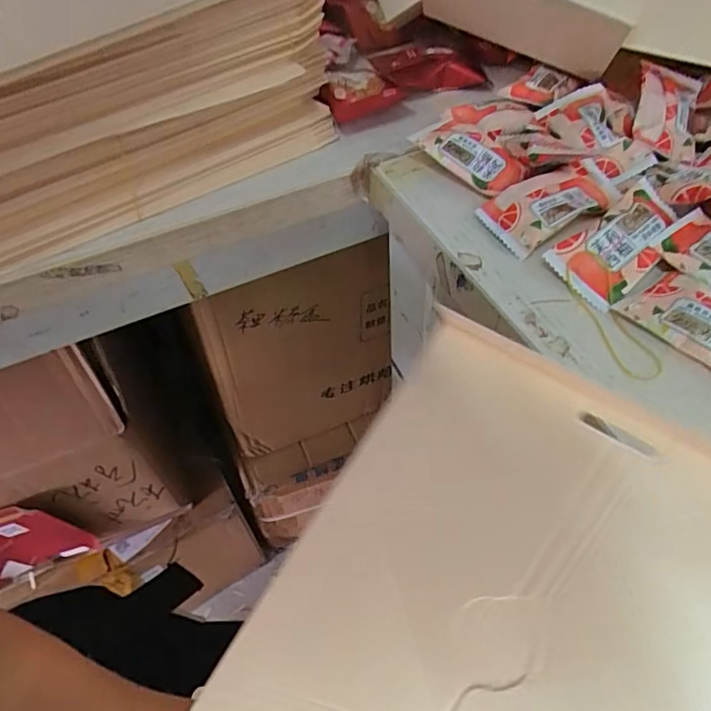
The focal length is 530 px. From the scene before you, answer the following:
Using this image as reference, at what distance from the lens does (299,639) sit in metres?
0.166

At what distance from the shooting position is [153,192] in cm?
30.4

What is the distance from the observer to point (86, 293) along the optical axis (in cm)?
31.2

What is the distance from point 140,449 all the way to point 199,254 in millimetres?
307

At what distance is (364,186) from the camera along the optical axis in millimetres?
333

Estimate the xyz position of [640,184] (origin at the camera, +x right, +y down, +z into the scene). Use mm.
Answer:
(149, -89, 279)

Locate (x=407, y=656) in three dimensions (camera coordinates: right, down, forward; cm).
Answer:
(1.5, 8.9, 15.9)

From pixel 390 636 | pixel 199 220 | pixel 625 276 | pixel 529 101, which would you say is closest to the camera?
pixel 390 636

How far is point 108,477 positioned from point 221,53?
0.439m

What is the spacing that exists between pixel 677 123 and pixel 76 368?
47.5 cm

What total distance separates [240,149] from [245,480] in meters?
0.497

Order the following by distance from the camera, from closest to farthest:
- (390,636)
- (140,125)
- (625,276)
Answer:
(390,636)
(625,276)
(140,125)

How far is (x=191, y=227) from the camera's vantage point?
30.7 cm

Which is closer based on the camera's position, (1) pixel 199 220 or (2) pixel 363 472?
(2) pixel 363 472

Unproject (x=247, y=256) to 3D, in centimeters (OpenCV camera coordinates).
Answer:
(-6.9, -6.4, 34.2)

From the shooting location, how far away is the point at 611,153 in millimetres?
290

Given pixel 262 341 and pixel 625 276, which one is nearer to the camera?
pixel 625 276

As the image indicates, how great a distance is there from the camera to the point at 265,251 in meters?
0.347

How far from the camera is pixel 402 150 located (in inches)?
12.83

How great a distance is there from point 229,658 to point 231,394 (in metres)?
0.435

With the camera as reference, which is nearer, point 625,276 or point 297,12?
point 625,276

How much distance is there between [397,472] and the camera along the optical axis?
0.572 feet

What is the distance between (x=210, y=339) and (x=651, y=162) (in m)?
0.387
